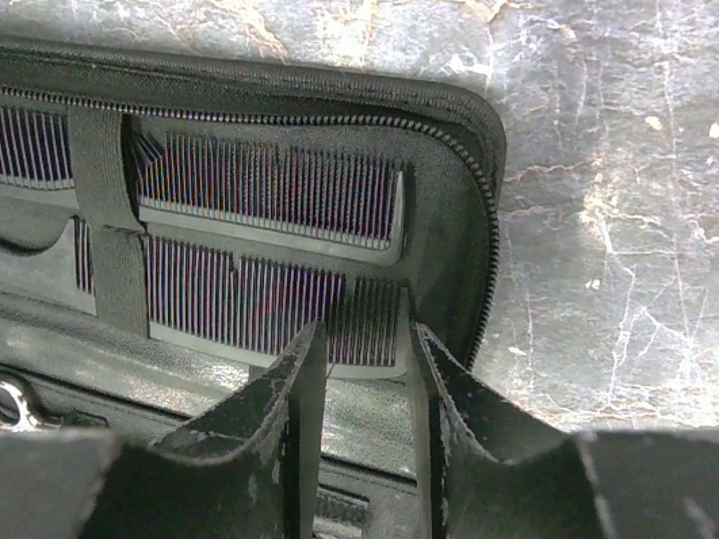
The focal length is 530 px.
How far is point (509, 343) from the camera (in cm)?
15.1
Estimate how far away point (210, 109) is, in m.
0.136
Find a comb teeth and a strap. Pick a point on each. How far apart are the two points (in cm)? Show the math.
Comb teeth: pixel (6, 145), depth ≈ 15.7 cm
Strap: pixel (94, 129), depth ≈ 14.5 cm
Difference in the image plane ≈ 3.3 cm
Depth difference = 15.7 − 14.5 = 1.2 cm
Total distance = √(difference in the image plane² + depth difference²) = √(3.3² + 1.2²) = 3.5 cm
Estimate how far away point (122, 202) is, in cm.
15.2
